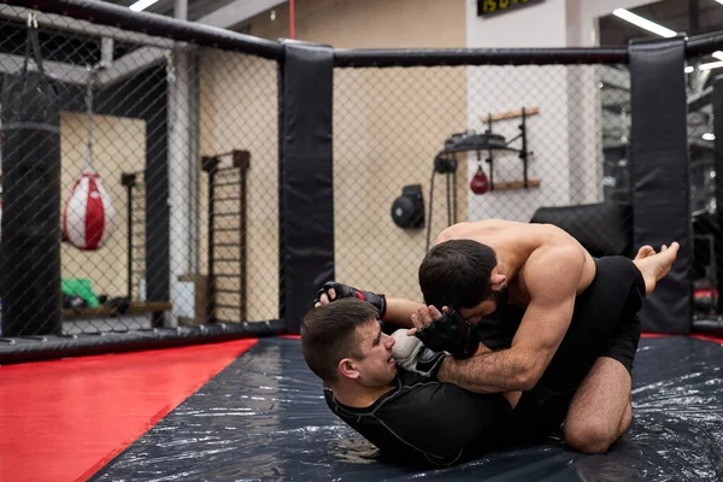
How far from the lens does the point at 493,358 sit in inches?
61.3

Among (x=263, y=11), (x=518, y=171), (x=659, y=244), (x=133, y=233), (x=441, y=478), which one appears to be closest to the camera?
(x=441, y=478)

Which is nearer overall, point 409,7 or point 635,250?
point 635,250

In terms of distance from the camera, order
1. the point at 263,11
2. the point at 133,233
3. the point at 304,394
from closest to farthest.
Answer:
the point at 304,394
the point at 263,11
the point at 133,233

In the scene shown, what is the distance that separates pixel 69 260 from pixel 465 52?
7.57 metres

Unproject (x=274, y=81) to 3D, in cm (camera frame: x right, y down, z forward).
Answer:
(-103, -188, 742)

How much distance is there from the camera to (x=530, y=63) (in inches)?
152

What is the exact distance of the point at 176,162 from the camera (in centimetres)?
762

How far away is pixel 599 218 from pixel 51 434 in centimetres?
318

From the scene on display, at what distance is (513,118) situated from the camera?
5.03m

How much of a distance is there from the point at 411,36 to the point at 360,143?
43.4 inches

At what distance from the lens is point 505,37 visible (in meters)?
5.12

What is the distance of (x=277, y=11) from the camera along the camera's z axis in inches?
287

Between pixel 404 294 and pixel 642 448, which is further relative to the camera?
pixel 404 294

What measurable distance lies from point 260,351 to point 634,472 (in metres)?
2.14

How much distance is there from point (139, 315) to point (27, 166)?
4.35 m

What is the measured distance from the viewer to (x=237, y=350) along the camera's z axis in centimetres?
338

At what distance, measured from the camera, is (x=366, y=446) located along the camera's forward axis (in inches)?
68.3

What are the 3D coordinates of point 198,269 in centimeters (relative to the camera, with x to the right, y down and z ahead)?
(-199, 35, 770)

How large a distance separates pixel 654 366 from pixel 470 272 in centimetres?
164

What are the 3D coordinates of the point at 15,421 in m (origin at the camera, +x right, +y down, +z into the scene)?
(-1.09, 0.57, 1.99)

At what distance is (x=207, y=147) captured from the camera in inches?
320

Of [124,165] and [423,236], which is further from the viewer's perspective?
[124,165]
